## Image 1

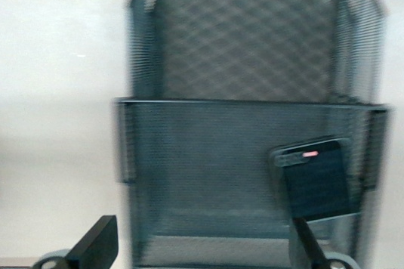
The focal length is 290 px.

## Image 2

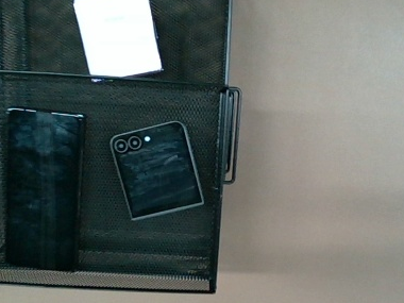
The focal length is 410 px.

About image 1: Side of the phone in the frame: right.
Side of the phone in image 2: left.
